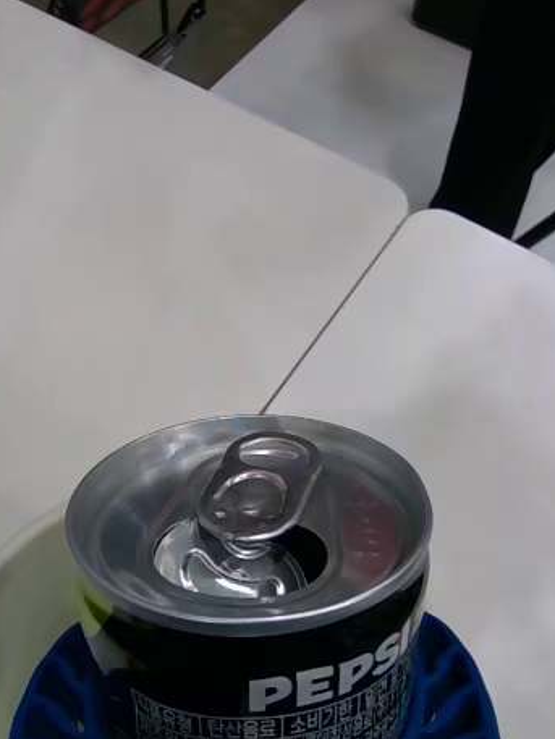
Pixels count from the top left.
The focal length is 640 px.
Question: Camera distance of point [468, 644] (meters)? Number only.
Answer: 0.447

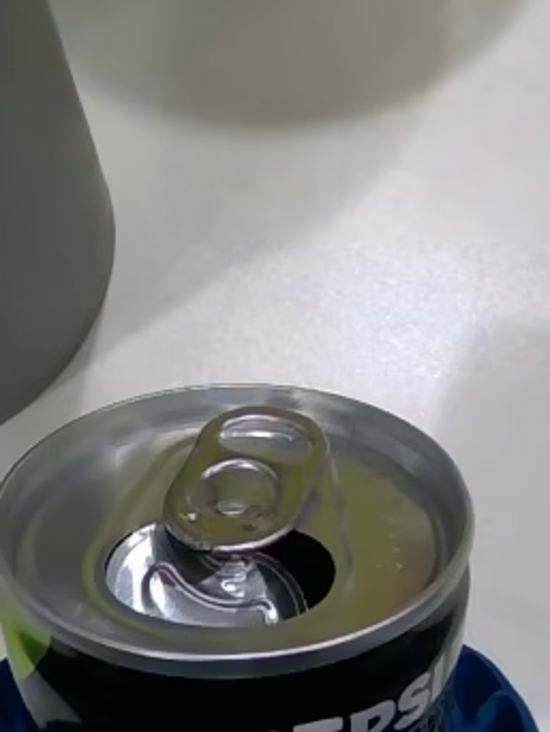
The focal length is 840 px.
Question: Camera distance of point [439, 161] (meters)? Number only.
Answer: 0.308

